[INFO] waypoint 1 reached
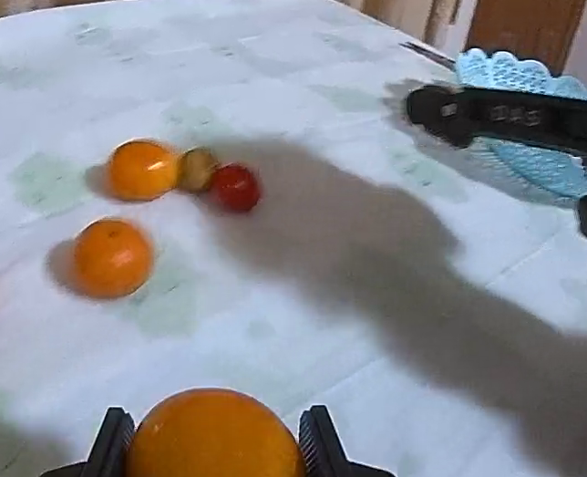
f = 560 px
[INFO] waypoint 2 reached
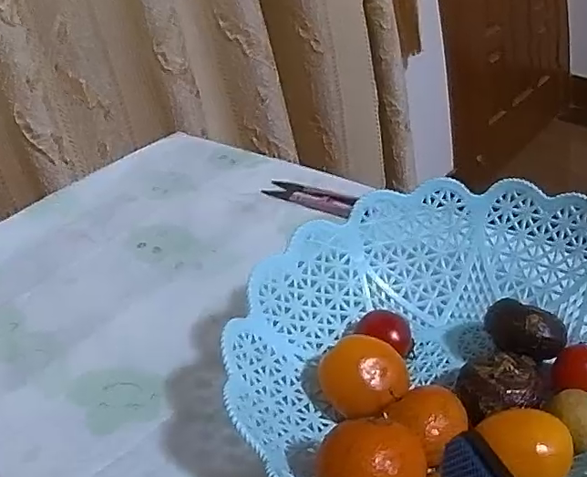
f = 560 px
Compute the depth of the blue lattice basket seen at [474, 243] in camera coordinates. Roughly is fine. 30 cm, roughly.
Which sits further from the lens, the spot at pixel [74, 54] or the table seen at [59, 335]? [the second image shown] The spot at pixel [74, 54] lies farther out.
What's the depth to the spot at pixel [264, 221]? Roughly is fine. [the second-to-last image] That's 33 cm.
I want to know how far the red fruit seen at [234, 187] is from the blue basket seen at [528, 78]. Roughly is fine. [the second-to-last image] approx 38 cm
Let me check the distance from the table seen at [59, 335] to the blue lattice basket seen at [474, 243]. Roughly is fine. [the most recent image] Straight line: 27 cm.
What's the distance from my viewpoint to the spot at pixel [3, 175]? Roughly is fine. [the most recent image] About 69 cm from the camera.
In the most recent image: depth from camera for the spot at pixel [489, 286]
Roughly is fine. I'd estimate 30 cm.
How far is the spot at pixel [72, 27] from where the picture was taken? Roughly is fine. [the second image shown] The spot at pixel [72, 27] sits about 72 cm away.
